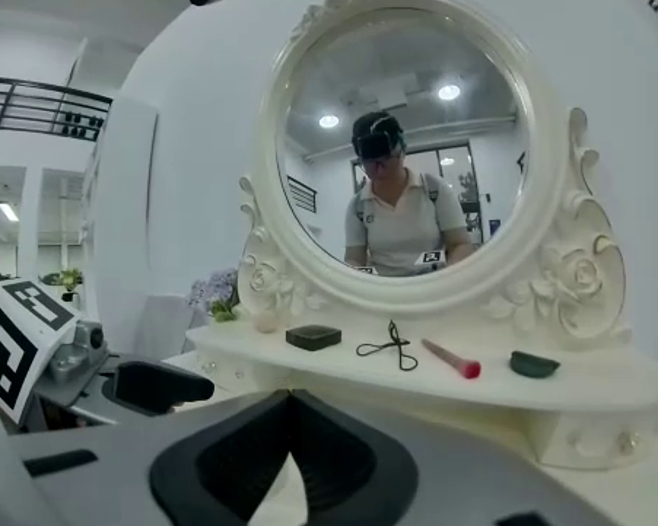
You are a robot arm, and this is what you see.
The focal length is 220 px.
What is the depth value of the spot at <283, 351>? Use millimetres. A rough figure will do.
roughly 273 mm

At which pixel can you see the eyelash curler, and how far away, in millimetres?
<396, 341>, 285 mm

What's the depth to the red brush? Use millimetres. A rough figure will do.
roughly 221 mm

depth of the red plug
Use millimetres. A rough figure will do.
not found

Guess how far the spot at <457, 155> is from the lens. Use millimetres. A rough figure will do.
roughly 314 mm

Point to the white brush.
no white brush in this image

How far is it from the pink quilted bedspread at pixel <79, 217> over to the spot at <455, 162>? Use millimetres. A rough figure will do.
pink quilted bedspread not visible

